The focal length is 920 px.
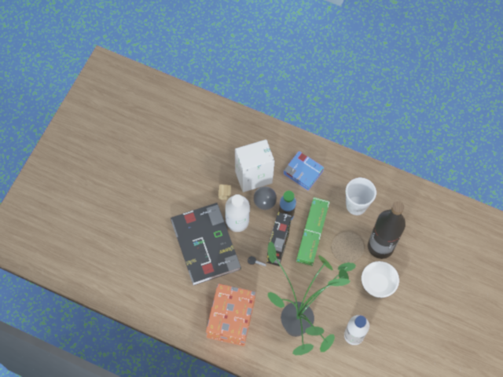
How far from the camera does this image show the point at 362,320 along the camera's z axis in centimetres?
234.8

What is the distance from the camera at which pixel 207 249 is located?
2549mm

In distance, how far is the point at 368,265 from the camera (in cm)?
252.1

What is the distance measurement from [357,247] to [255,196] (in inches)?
12.55

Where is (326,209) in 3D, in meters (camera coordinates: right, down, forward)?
(0.211, 0.058, 2.586)

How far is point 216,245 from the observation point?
2554mm

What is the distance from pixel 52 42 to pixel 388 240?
1979 mm

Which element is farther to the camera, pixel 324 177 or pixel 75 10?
pixel 75 10

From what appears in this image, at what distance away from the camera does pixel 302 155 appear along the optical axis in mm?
2656

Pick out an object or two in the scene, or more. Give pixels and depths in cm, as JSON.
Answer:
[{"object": "cup", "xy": [359, 195], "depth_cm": 262.9}]

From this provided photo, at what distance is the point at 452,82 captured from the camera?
3774mm

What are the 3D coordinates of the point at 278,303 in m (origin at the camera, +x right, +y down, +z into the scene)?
(0.066, 0.278, 2.225)

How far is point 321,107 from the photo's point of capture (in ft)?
12.211

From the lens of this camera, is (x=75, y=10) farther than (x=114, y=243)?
Yes

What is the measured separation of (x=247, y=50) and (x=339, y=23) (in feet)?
1.357

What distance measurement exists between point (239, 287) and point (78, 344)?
3.417ft

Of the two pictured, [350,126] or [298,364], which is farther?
[350,126]

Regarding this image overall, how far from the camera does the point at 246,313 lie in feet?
7.951
